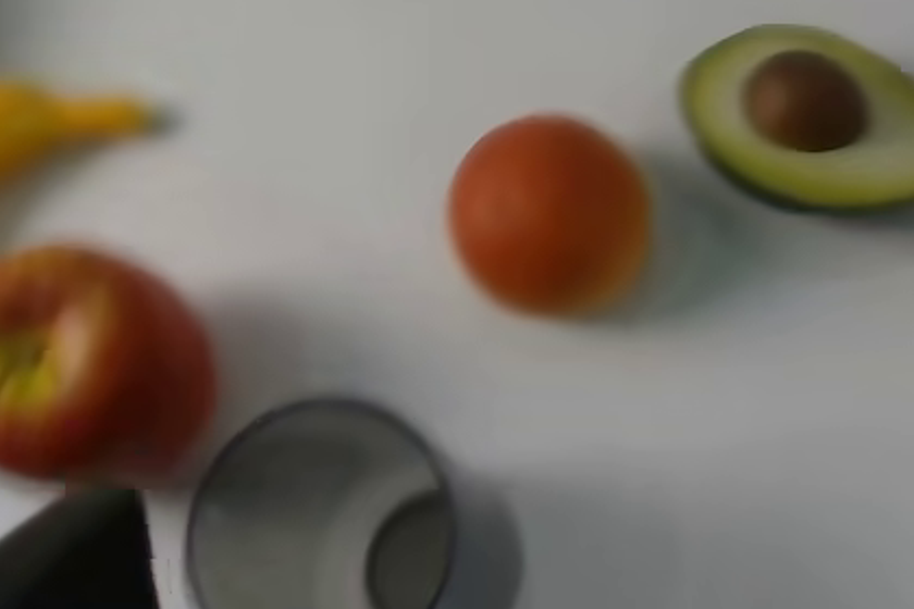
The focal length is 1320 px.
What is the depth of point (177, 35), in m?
0.489
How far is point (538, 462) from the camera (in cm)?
42.2
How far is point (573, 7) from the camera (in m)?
0.476
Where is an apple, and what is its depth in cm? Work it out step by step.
Position in the image: (68, 362)
Edge pixels: (70, 246), (70, 477)
Size in pixels = 477 − 246 = 231 px
Actual size ≈ 6.5 cm
Distance = focal length × actual size ÷ size in pixels = 1320 × 6.5 ÷ 231 = 37.1 cm
